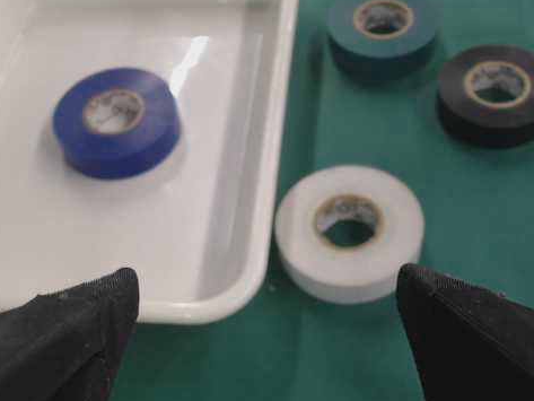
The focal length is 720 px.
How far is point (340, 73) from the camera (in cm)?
45.5
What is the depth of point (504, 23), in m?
0.46
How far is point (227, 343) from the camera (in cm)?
36.2
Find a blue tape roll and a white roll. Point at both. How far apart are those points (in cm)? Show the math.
Blue tape roll: at (116, 124), depth ≈ 43.7 cm
White roll: at (357, 275), depth ≈ 35.3 cm
Offset across the image ≈ 16.1 cm
Depth offset = 43.7 - 35.3 = 8.4 cm
Straight-line distance = sqrt(offset across the image^2 + depth offset^2) = sqrt(16.1^2 + 8.4^2) = 18.2 cm
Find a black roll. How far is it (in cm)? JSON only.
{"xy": [497, 90], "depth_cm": 42.8}
